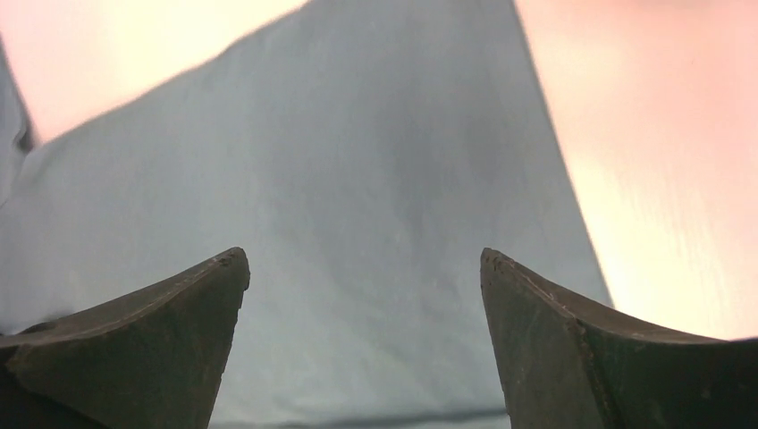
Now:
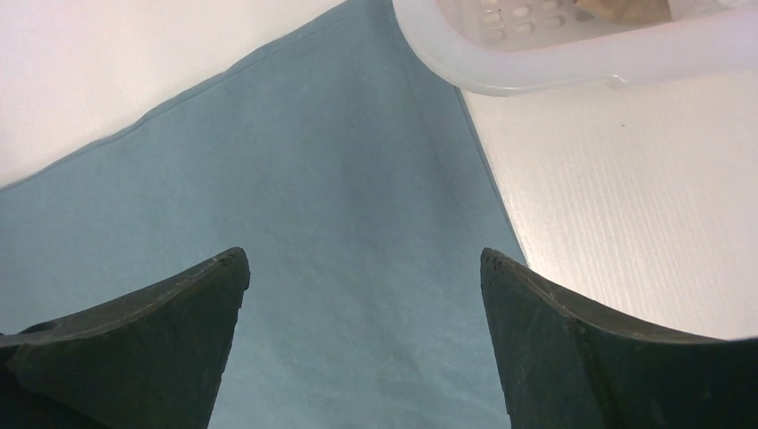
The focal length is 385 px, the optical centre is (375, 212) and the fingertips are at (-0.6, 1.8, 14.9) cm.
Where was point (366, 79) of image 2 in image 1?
[430, 18]
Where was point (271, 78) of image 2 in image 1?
[342, 10]
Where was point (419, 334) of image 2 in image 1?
[465, 262]
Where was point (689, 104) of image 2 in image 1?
out of view
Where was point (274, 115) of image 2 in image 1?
[342, 47]
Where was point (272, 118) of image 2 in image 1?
[340, 50]
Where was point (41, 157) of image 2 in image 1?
[123, 91]
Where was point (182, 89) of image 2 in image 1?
[262, 22]
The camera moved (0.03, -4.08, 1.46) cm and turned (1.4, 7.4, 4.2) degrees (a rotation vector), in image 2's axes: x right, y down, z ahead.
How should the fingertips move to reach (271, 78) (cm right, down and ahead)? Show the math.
In image 1: (342, 10)
Lens distortion: small
With the camera's turn undone = (342, 10) rotated by (-1.4, -7.4, -4.2) degrees = (277, 22)
Parallax in y = 22 - 78 = -56 px
Pixels from centre = 22 - 212 = -190 px
Depth = (focal length × move down - pixels from centre × move ahead) / parallax = (385 × (-4.08) - (-190) × 1.46) / (-56) = (-1570.8 - (-277.4)) / (-56) = -1293.4 / (-56) = 23.1 cm
Right of the camera = (x - centre x) × depth / focal length = (271 - 375) × 23.1 / 385 = -6.2 cm
Down from the camera = (y - centre y) × depth / focal length = (78 - 212) × 23.1 / 385 = -8.0 cm
Offset = (right, down, depth) - fingertips = (-6.2, -8.0, 23.1) - (-0.6, 1.8, 14.9) = (-5.6, -9.8, 8.2) cm
Between the fingers? no
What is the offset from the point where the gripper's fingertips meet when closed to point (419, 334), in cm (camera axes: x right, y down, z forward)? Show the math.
In image 1: (465, 262)
Lens distortion: small
With the camera's turn undone = (465, 262) rotated by (-1.4, -7.4, -4.2) degrees = (418, 266)
Parallax in y = 266 - 334 = -68 px
Pixels from centre = 266 - 212 = 54 px
Depth = (focal length × move down - pixels from centre × move ahead) / parallax = (385 × (-4.08) - 54 × 1.46) / (-68) = (-1570.8 - 78.84) / (-68) = -1649.64 / (-68) = 24.3 cm
Right of the camera = (x - centre x) × depth / focal length = (419 - 375) × 24.3 / 385 = 2.8 cm
Down from the camera = (y - centre y) × depth / focal length = (334 - 212) × 24.3 / 385 = 7.7 cm
Offset = (right, down, depth) - fingertips = (2.8, 7.7, 24.3) - (-0.6, 1.8, 14.9) = (3.4, 5.9, 9.4) cm
Between the fingers? no
